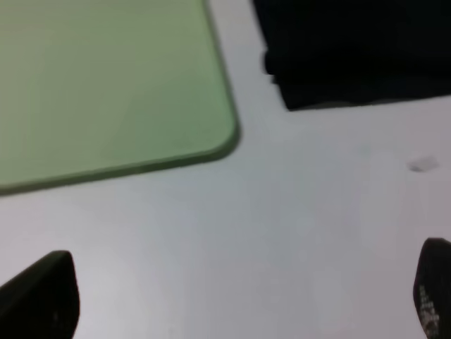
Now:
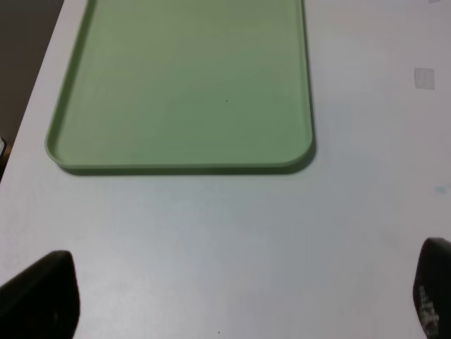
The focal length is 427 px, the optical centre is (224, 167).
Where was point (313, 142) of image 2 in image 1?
[237, 125]
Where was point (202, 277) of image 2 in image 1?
[146, 280]
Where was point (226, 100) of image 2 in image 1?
[144, 93]
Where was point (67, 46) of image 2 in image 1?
out of view
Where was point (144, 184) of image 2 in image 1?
[70, 195]
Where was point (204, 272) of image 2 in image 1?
[147, 275]
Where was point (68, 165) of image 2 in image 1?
out of view
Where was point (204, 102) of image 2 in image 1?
[121, 99]
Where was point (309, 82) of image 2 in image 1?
[225, 63]
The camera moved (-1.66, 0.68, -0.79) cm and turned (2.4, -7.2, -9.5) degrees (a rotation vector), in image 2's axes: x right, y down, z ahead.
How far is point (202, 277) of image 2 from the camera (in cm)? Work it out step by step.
Match in image 1: (146, 280)
Lens distortion: small
Corrected for the turn = (146, 280) rotated by (-2.4, 7.2, 9.5) degrees = (181, 287)
Shift in x = 181 - 202 = -21 px
Pixels from centre = 181 - 224 = -43 px
Depth = (focal length × move right - pixels from centre × move ahead) / shift = (427 × (-1.66) - (-43) × (-0.79)) / (-21) = (-708.82 - 33.97) / (-21) = -742.79 / (-21) = 35.4 cm
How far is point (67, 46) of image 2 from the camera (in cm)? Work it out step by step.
Match in image 1: out of view, so can't triangulate
Depth ≈ 52.2 cm
